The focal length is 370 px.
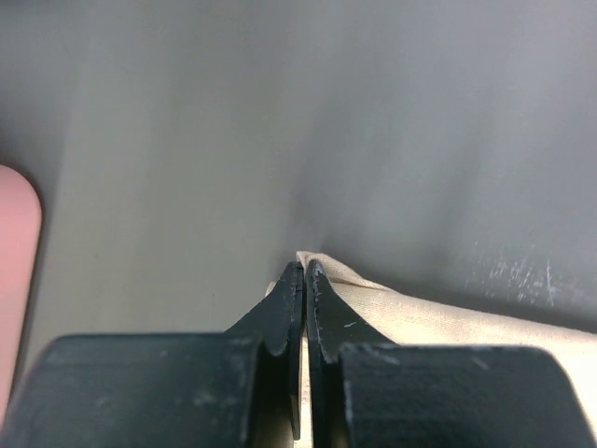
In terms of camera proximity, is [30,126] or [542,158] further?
[30,126]

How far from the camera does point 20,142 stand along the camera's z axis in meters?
0.187

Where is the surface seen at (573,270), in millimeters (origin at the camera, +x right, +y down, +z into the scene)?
(110, 19, 147)

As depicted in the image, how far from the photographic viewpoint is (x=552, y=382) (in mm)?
31

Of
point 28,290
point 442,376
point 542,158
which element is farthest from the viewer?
point 28,290

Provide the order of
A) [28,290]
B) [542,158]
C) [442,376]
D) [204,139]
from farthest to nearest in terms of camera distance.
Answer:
[28,290] > [204,139] > [542,158] > [442,376]

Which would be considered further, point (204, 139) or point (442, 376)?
point (204, 139)

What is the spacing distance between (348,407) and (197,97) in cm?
16.4

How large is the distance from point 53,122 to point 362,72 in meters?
0.155

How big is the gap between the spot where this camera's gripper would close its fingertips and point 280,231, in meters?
0.027

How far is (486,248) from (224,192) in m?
0.118

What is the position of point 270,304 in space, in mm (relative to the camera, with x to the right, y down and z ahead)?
(-9, 21, 98)

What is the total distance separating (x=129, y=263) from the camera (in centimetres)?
18.3

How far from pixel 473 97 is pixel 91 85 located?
0.176 metres

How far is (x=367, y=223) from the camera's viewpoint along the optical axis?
16.0cm

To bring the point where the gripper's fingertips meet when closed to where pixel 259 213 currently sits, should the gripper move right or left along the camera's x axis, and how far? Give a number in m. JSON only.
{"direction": "left", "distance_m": 0.021}

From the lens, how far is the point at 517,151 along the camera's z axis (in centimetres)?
14.6

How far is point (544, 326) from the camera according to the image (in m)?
0.147

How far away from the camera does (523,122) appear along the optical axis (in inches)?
5.70

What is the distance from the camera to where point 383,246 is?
160mm

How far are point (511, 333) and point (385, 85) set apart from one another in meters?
0.114

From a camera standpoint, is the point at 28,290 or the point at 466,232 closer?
the point at 466,232

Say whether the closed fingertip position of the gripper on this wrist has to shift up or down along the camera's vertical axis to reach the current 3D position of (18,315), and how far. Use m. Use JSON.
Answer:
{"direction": "down", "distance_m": 0.028}

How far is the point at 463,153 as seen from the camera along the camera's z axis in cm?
15.0

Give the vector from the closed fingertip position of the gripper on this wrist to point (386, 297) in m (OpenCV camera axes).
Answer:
(0.034, 0.012, 0.005)

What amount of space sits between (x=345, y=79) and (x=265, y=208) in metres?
0.066

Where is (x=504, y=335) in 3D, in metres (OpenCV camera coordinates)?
(0.080, 0.044, 0.145)
